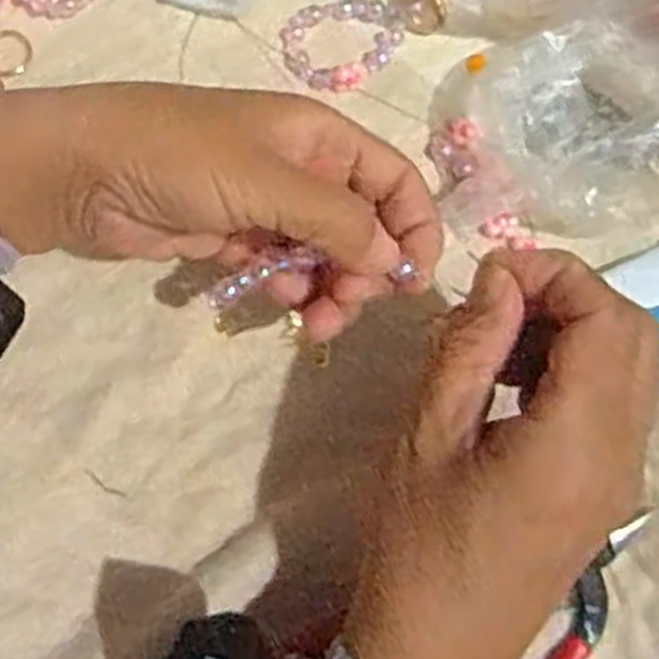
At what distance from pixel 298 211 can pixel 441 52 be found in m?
0.173

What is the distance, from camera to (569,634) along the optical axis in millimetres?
364

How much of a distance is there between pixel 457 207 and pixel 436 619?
0.539 feet

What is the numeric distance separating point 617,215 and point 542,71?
7.6cm

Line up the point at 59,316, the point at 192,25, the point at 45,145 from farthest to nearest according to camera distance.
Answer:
the point at 192,25 > the point at 59,316 > the point at 45,145

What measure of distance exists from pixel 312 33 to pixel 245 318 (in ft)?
0.458

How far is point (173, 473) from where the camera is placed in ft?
1.147

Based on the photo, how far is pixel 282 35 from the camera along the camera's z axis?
0.396 metres

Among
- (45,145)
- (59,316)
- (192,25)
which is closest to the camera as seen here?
(45,145)

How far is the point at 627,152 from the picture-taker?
353mm

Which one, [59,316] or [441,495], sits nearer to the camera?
[441,495]

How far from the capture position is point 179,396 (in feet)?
1.169

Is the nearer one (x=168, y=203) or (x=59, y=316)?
(x=168, y=203)

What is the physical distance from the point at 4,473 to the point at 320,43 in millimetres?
233

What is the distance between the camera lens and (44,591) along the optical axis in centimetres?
33.0

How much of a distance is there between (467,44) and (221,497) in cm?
23.7

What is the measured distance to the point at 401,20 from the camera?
41.0 cm

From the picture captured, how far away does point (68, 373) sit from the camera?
1.148 feet

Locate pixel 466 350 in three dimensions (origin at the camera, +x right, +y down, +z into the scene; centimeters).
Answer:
(4.1, 0.5, 28.9)

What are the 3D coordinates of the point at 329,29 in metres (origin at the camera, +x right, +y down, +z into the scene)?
(0.000, -0.141, 0.401)

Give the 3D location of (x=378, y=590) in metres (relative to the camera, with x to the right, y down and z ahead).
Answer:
(0.013, 0.076, 0.284)

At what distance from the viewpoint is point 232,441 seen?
35.6cm
